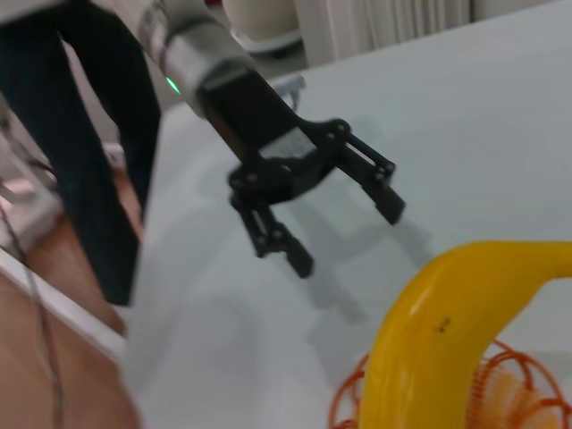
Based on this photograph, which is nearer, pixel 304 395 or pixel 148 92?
pixel 304 395

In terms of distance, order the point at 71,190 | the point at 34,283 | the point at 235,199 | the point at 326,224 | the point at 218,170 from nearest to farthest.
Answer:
1. the point at 235,199
2. the point at 326,224
3. the point at 218,170
4. the point at 71,190
5. the point at 34,283

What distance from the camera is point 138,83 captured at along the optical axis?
112.9 centimetres

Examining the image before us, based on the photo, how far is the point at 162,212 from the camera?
0.53 meters

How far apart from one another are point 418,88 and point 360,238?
231 millimetres

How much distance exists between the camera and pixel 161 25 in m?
0.39

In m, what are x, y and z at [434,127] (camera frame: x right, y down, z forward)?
(0.139, -0.086, 0.527)

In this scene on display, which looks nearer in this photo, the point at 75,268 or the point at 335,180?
the point at 335,180

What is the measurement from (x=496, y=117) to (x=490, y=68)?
9.5cm

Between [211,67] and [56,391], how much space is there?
124.8 centimetres

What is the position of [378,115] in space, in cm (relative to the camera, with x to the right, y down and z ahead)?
(9.1, -10.4, 56.6)

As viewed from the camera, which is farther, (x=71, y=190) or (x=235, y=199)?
(x=71, y=190)

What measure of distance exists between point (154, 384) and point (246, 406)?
0.238 feet

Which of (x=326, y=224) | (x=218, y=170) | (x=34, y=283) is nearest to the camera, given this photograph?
(x=326, y=224)

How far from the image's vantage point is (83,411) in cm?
129.2

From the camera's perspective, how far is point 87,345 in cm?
145.1

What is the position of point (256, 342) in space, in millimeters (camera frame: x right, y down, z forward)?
(-25, 90, 384)

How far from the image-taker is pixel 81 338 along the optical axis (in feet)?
4.83

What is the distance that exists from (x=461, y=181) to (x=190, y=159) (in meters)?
0.29

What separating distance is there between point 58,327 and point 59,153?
70.1cm

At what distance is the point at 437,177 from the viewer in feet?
1.54

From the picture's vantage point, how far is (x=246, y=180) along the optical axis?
12.02 inches

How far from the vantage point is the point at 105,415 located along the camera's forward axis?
4.170 ft
